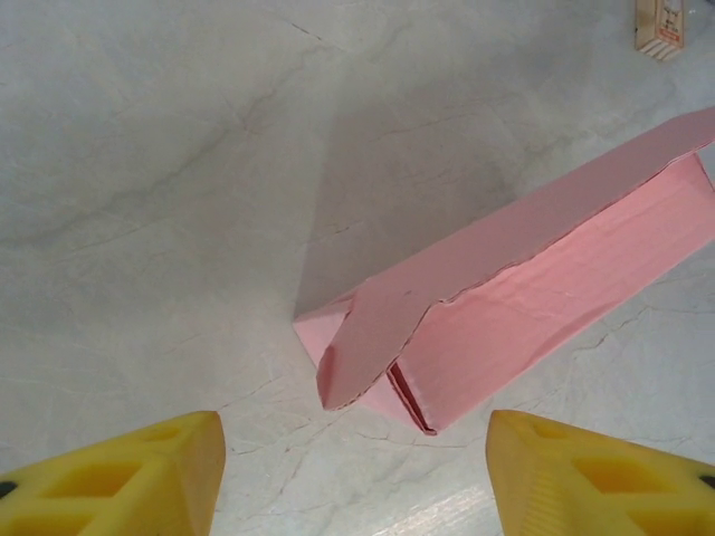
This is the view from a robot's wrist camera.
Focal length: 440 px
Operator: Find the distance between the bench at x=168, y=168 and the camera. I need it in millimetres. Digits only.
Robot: 208
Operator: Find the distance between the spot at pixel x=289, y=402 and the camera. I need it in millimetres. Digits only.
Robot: 208
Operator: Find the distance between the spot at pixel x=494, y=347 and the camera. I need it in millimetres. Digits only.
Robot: 130
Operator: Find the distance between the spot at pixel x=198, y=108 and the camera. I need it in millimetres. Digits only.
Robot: 217
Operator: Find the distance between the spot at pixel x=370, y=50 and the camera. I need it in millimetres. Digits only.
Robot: 251
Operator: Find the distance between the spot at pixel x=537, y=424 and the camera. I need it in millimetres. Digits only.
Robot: 82
